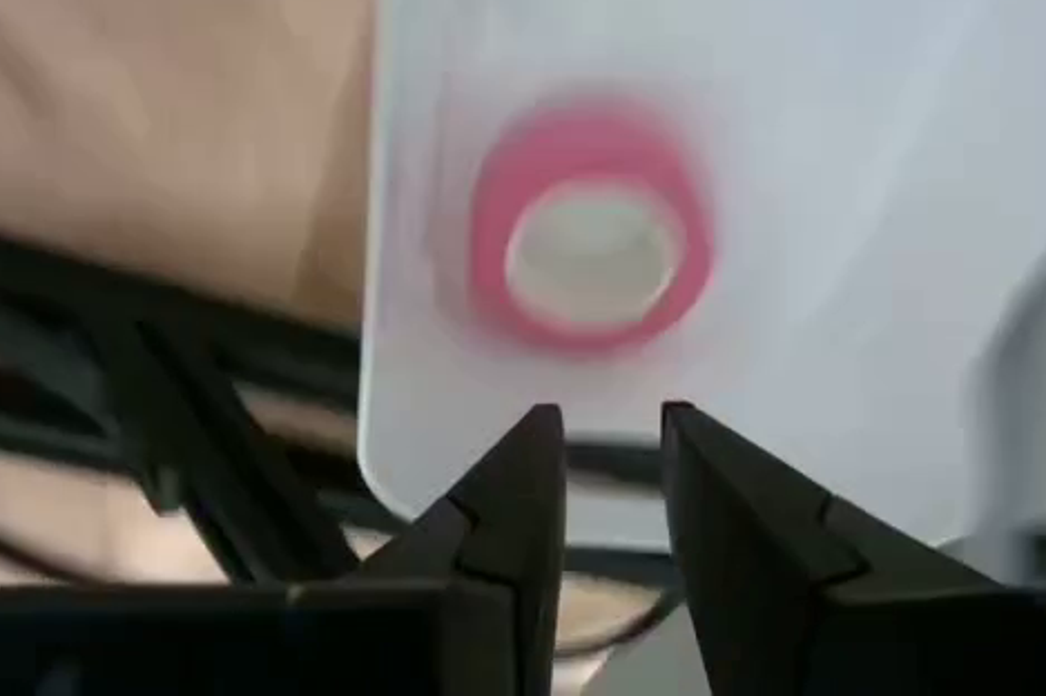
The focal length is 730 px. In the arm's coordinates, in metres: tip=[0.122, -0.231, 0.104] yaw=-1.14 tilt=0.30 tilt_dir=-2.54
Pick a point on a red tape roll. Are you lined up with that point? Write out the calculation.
Red tape roll: pixel (589, 230)
Going straight down, the gripper lands at: (557, 131)
Offset right in the image ≈ 0.010 m
Offset up in the image ≈ -0.031 m
Image right, in the arm's axes = (cos(yaw), sin(yaw)) = (cos(-1.14), sin(-1.14)) = (0.418, -0.909)
Image up, in the arm's axes = (-sin(yaw), cos(yaw)) = (0.909, 0.418)
Move = offset right × image right + offset up × image up = 0.010 × (0.418, -0.909) + (-0.031) × (0.909, 0.418) = (-0.024, -0.022) m
New position = tip + move = (0.122, -0.231) + (-0.024, -0.022) = (0.098, -0.253) m
Distance to move = √((-0.024)² + (-0.022)²) = 0.033 m
Lined up (within 0.02 m)? 0.033 ≥ 0.02, so no
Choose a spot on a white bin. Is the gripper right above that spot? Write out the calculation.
White bin: pixel (893, 139)
Going straight down, the gripper lands at: (557, 131)
Offset right in the image ≈ 0.092 m
Offset up in the image ≈ -0.003 m
Image right, in the arm's axes = (cos(yaw), sin(yaw)) = (cos(-1.14), sin(-1.14)) = (0.418, -0.909)
Image up, in the arm's axes = (-sin(yaw), cos(yaw)) = (0.909, 0.418)
Move = offset right × image right + offset up × image up = 0.092 × (0.418, -0.909) + (-0.003) × (0.909, 0.418) = (0.036, -0.085) m
New position = tip + move = (0.122, -0.231) + (0.036, -0.085) = (0.158, -0.316) m
Distance to move = √(0.036² + (-0.085)²) = 0.092 m
Lined up (within 0.02 m)? 0.092 ≥ 0.02, so no
